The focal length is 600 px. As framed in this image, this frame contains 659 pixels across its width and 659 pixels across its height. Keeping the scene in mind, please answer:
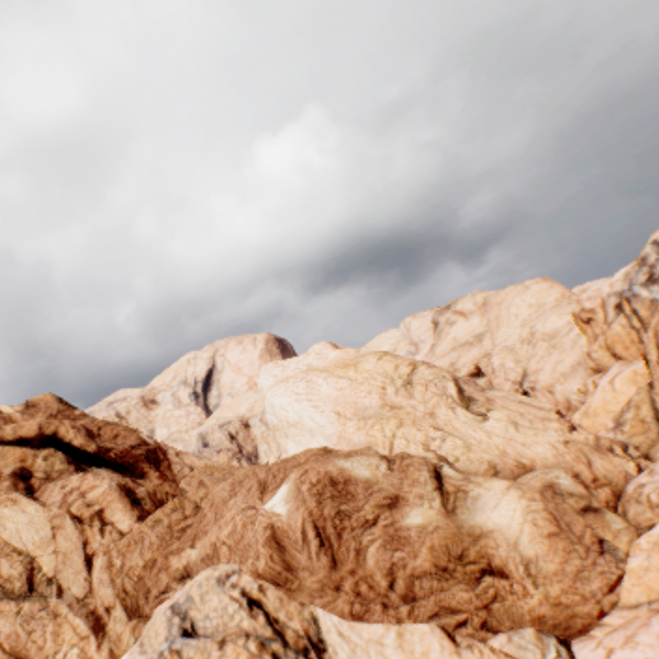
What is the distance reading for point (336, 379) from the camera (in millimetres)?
40857

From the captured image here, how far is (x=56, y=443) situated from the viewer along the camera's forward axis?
40.8 meters

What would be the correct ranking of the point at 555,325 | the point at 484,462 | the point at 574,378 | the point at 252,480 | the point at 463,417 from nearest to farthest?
the point at 252,480 < the point at 484,462 < the point at 463,417 < the point at 574,378 < the point at 555,325

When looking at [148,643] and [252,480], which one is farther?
[252,480]

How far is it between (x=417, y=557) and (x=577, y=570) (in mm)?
7318

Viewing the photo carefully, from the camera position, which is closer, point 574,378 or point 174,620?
point 174,620

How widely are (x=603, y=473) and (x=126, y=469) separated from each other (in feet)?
104

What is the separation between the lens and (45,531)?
103 feet

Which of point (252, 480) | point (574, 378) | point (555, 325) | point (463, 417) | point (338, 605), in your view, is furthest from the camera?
point (555, 325)

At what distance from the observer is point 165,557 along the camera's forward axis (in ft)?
96.3

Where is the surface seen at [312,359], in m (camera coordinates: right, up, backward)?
(-1.57, -2.59, -46.27)

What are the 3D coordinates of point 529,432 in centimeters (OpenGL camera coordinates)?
(1153, -642, -3771)

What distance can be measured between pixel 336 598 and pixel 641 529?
1582 centimetres

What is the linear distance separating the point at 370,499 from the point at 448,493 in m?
3.82

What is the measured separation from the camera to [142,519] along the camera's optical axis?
120 ft

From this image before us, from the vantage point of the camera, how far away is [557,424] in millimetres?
39438

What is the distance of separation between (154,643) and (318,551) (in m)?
8.21

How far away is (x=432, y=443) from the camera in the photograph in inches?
1447

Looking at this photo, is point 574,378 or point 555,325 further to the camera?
point 555,325

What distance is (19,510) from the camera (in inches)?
1237

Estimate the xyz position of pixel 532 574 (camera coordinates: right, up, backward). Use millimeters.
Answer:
(8877, -11157, -27831)

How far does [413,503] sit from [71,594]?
1870 cm

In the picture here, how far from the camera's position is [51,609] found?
27.7m
